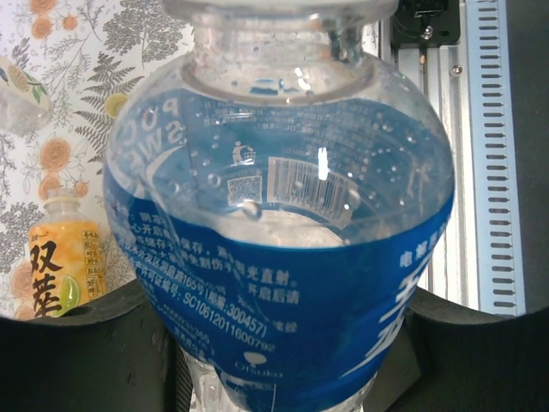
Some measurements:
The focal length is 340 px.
1. If you stretched a string from pixel [57, 140] straight to pixel [456, 164], how long would it be?
17.7 in.
2. What's the z-distance of pixel [401, 88] from the camera?
14.0 in.
3. From the camera, how far is pixel [410, 99]?
13.9 in.
4. Depth order question: does pixel [496, 269] come after pixel [139, 384] going away from the camera?
Yes.
5. how far between pixel [139, 384] and pixel [147, 360]
0.2 in.
6. Pixel [410, 99] to pixel [496, 269], how far?
7.5 in.
